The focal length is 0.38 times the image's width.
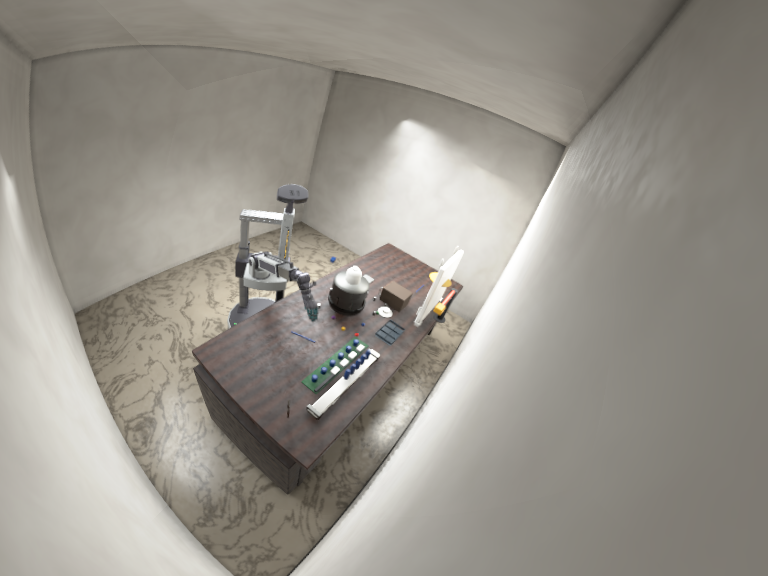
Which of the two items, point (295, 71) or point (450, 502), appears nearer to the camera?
point (450, 502)

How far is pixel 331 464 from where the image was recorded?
1900 millimetres

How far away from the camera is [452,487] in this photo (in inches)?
10.96

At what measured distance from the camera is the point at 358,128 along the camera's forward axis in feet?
11.735

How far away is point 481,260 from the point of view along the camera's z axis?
3.448 m

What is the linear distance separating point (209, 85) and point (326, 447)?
335.1 cm

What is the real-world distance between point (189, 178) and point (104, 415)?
2.516m

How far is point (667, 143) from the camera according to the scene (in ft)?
0.508

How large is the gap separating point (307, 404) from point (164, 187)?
8.876 feet

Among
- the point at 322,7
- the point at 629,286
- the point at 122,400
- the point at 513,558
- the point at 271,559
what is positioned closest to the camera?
the point at 513,558

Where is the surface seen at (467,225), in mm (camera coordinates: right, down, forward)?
(1007, -753, 3373)

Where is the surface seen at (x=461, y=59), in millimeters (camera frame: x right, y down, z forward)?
(355, -1047, 1020)

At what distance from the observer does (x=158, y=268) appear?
2774mm

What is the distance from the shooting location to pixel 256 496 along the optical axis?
151.6 centimetres

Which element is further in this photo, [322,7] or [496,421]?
[322,7]

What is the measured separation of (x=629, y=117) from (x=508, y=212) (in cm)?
297.4

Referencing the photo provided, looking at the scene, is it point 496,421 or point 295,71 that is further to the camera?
point 295,71

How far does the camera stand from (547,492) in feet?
0.396

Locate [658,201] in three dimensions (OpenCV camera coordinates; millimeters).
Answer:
(224, -71, 156)

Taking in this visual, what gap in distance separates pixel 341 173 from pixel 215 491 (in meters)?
4.039

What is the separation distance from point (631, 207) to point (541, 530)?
0.293 metres

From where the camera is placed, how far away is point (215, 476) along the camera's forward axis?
1512 millimetres

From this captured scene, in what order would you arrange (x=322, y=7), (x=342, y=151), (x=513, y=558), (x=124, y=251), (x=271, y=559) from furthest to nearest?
(x=342, y=151) → (x=124, y=251) → (x=271, y=559) → (x=322, y=7) → (x=513, y=558)
